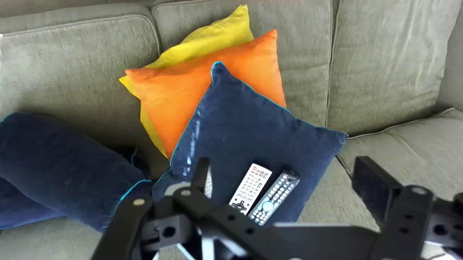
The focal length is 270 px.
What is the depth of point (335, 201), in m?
0.877
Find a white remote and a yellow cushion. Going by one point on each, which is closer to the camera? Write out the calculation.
White remote: pixel (258, 174), depth ≈ 60.1 cm
Yellow cushion: pixel (227, 33), depth ≈ 73.0 cm
Compare the depths: 60.1 < 73.0
Closer to the camera: white remote
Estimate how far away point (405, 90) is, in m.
1.075
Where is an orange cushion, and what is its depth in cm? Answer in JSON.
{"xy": [171, 87], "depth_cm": 66.1}
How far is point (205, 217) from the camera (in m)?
0.092
